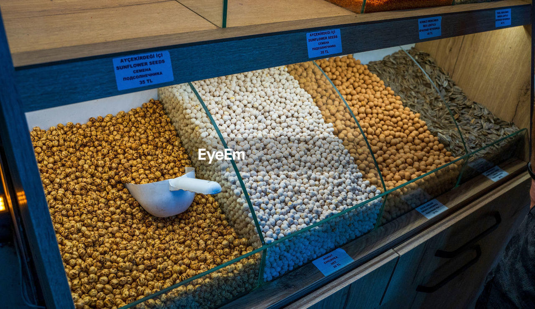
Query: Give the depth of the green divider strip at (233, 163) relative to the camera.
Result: 1.10 meters.
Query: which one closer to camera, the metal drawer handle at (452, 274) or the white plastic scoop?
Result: The white plastic scoop.
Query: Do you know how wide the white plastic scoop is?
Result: 0.08 meters.
